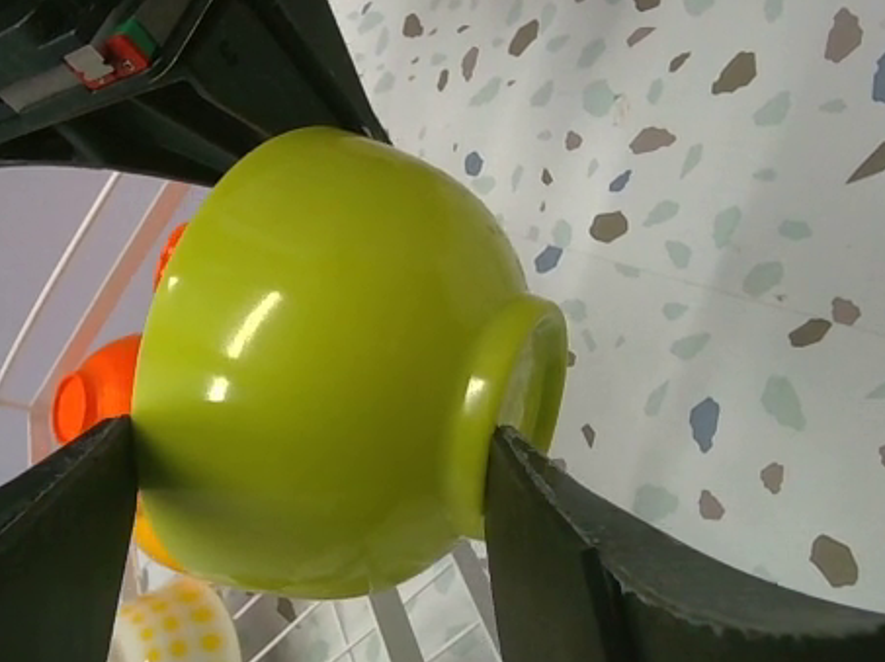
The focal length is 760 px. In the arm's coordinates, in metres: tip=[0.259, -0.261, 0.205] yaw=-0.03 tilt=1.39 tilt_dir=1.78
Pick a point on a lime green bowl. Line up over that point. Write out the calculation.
Lime green bowl: at (346, 332)
Going straight down, the gripper lands at: (310, 440)
Error right in the picture: about 0.026 m
Error up in the picture: about 0.011 m
Picture right, in the arm's axes = (cos(yaw), sin(yaw)) = (cos(-0.03), sin(-0.03)) = (1.000, -0.030)
Picture up, in the arm's axes = (-sin(yaw), cos(yaw)) = (0.030, 1.000)
Move = error right * picture right + error up * picture up = 0.026 * (1.000, -0.030) + 0.011 * (0.030, 1.000) = (0.026, 0.010) m
Goal = tip + move = (0.259, -0.261) + (0.026, 0.010) = (0.285, -0.251) m
Length of the move = sqrt(0.026^2 + 0.010^2) = 0.028 m
Lined up to begin with (within 0.02 m)? 0.028 >= 0.02, so no
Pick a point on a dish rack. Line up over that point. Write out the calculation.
Dish rack: at (303, 649)
Going straight down, the gripper lands at: (310, 440)
Error right in the picture: about -0.258 m
Error up in the picture: about -0.032 m
Picture right, in the arm's axes = (cos(yaw), sin(yaw)) = (cos(-0.03), sin(-0.03)) = (1.000, -0.030)
Picture up, in the arm's axes = (-sin(yaw), cos(yaw)) = (0.030, 1.000)
Move = error right * picture right + error up * picture up = -0.258 * (1.000, -0.030) + (-0.032) * (0.030, 1.000) = (-0.259, -0.024) m
Goal = tip + move = (0.259, -0.261) + (-0.259, -0.024) = (0.000, -0.285) m
Length of the move = sqrt((-0.259)^2 + (-0.024)^2) = 0.260 m
Lined up to begin with (within 0.02 m)? 0.260 >= 0.02, so no
